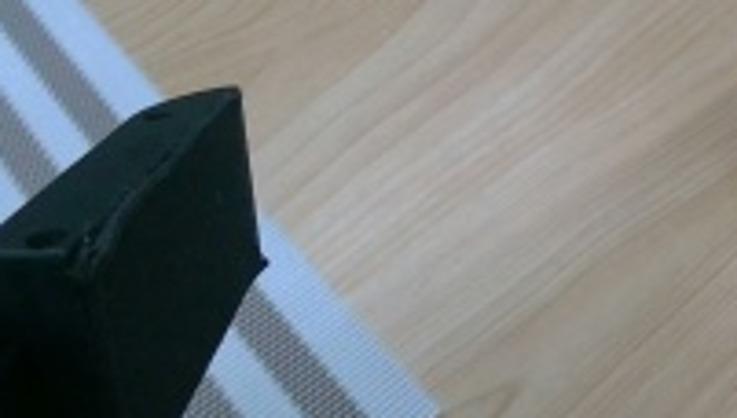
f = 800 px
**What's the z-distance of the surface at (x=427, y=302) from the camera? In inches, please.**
8.7 inches

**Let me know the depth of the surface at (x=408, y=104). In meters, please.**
0.261 meters

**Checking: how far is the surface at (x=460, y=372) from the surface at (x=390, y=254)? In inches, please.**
1.6 inches

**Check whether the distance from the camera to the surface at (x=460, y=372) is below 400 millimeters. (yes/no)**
yes

